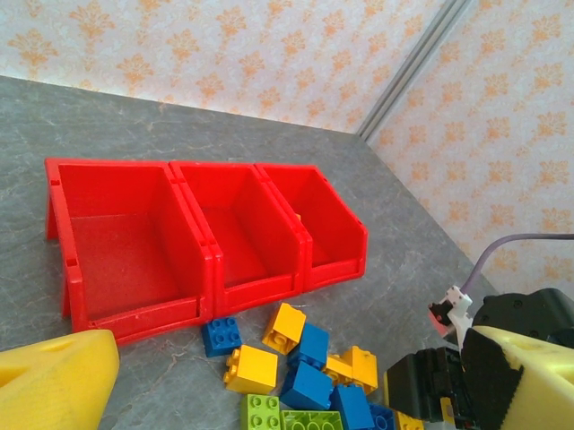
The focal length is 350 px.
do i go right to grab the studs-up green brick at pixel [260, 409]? no
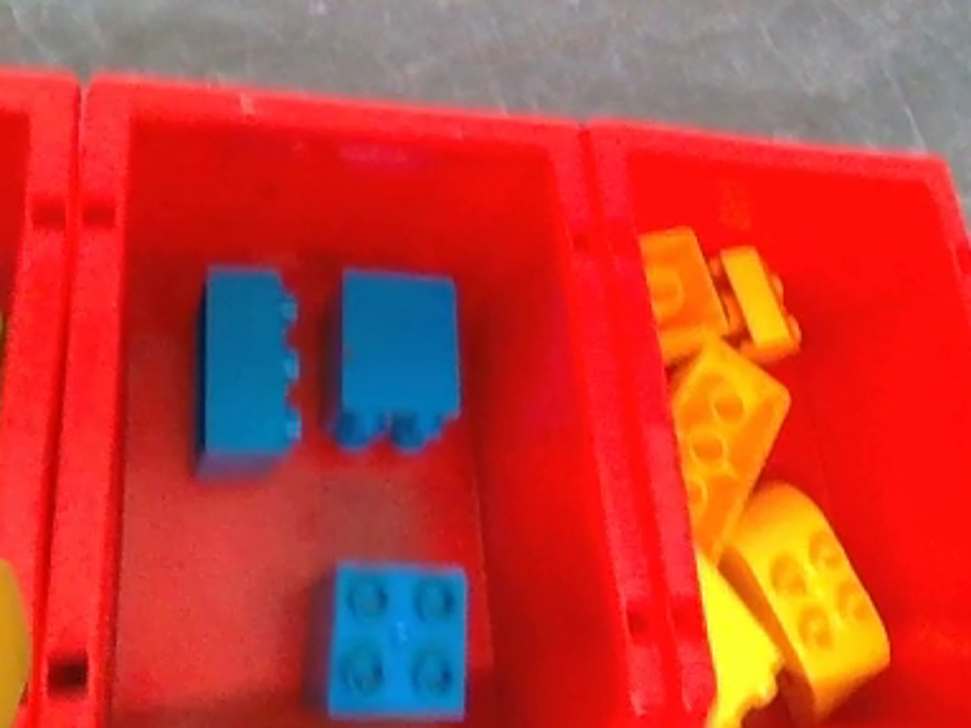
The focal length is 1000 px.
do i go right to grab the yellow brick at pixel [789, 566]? yes
